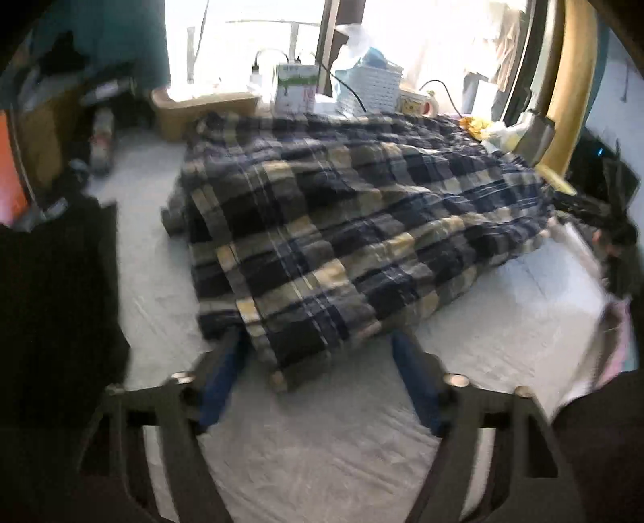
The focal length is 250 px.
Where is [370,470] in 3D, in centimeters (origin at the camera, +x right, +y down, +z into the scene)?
(2.7, 10.9, 9.5)

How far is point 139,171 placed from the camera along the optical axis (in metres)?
0.241

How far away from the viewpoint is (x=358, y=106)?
379mm

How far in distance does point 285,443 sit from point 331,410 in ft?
0.104

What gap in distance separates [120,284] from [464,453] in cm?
21.4

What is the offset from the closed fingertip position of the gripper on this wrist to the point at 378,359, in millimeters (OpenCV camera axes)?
(36, 23, 9)

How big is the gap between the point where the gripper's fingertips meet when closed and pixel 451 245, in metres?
0.101

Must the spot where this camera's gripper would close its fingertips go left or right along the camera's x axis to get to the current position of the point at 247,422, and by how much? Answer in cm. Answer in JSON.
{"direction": "left", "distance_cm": 3.8}

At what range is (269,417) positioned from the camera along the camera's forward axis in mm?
112

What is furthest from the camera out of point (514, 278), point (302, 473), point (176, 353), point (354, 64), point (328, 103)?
point (328, 103)

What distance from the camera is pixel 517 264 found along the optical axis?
22.8 centimetres

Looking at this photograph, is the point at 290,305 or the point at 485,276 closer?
the point at 290,305

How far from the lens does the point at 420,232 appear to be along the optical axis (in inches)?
5.69

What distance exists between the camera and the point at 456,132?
1.326 feet

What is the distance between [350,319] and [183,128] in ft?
1.047

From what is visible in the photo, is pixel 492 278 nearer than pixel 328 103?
Yes

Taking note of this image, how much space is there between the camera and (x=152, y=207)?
0.657 feet

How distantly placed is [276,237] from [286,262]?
1.5 centimetres

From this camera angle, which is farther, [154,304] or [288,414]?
[154,304]

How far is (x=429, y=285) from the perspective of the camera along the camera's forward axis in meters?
0.133

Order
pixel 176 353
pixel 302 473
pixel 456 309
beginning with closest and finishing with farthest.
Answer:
1. pixel 302 473
2. pixel 176 353
3. pixel 456 309

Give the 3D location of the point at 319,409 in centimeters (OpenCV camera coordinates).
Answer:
(0.0, 7.9, 11.8)

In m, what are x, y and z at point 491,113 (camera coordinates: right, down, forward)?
(1.219, -1.080, 1.189)

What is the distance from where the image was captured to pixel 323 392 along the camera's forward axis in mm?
124

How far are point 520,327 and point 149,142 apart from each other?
54.5cm

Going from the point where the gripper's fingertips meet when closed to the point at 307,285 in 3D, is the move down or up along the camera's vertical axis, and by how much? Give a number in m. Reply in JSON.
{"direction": "up", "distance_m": 0.025}

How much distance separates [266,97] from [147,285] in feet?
1.095
